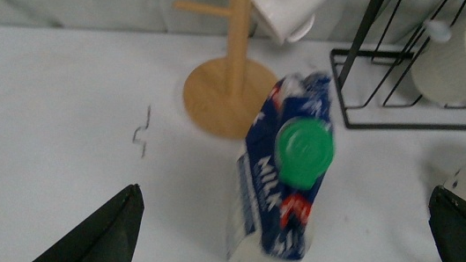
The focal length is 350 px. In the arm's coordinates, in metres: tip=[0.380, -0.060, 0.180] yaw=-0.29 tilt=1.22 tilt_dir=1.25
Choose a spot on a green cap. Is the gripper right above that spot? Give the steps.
Green cap: at (305, 143)
Going straight down, the gripper lands: below the image
Gap right in the image ≈ 0.027 m
Gap up in the image ≈ 0.057 m
Image right, in the arm's axes = (cos(yaw), sin(yaw)) = (cos(-0.29), sin(-0.29)) = (0.958, -0.286)
Image up, in the arm's axes = (-sin(yaw), cos(yaw)) = (0.286, 0.958)
Move = gap right × image right + gap up × image up = 0.027 × (0.958, -0.286) + 0.057 × (0.286, 0.958) = (0.042, 0.047) m
Goal = tip + move = (0.380, -0.060) + (0.042, 0.047) = (0.422, -0.013) m
Distance to move = √(0.042² + 0.047²) = 0.063 m
Lined up (within 0.02 m)? 0.063 ≥ 0.02, so no
